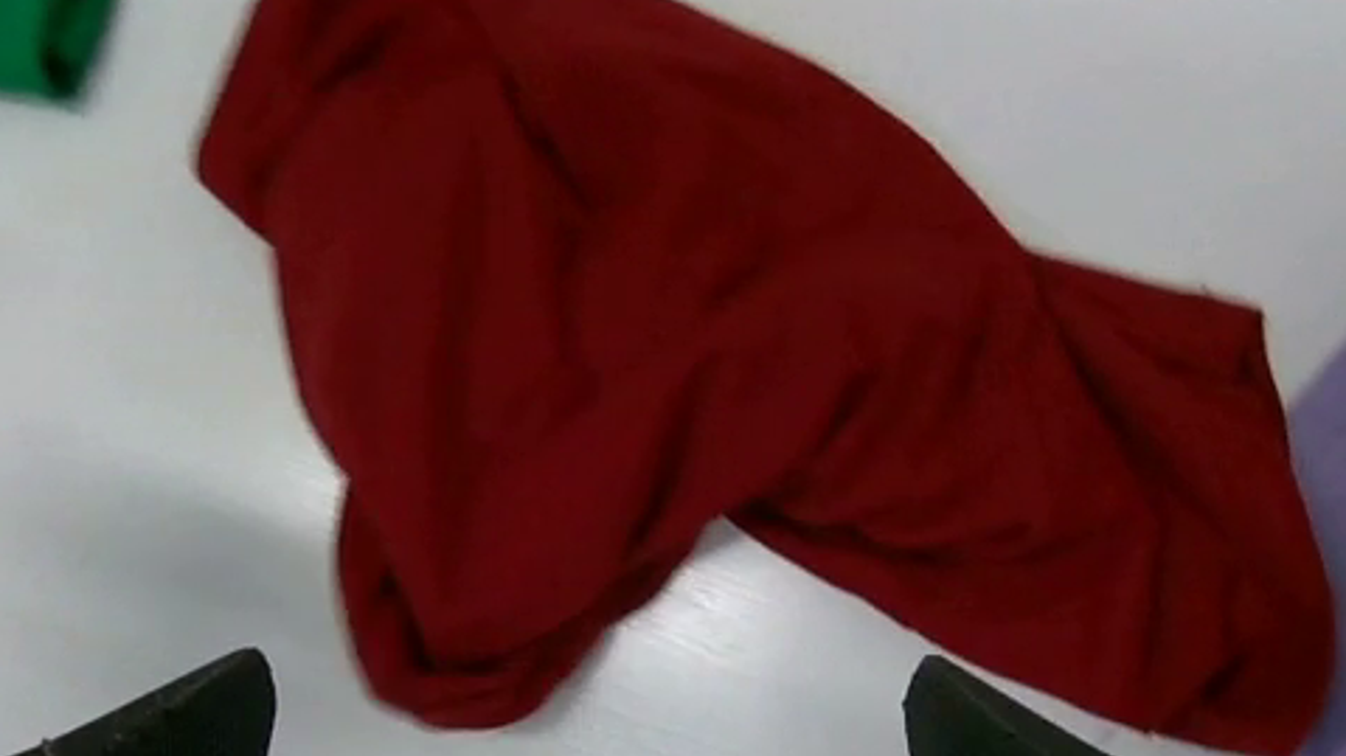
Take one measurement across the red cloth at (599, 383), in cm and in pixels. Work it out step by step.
Physical span ≈ 48.9 cm
Edges: (211, 189), (1302, 735)
Span in the image = √((1302 - 211)² + (735 - 189)²) = 1220 px
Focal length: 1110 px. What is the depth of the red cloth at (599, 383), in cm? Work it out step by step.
Distance from the camera = focal length × physical span / span in the image = 1110 × 48.9 / 1220 = 44.5 cm
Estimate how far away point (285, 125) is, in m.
0.465
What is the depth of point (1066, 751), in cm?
10.8
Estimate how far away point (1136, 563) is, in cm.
39.0
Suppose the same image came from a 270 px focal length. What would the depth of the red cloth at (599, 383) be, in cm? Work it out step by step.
Distance from the camera = focal length × physical span / span in the image = 270 × 48.9 / 1220 = 10.8 cm
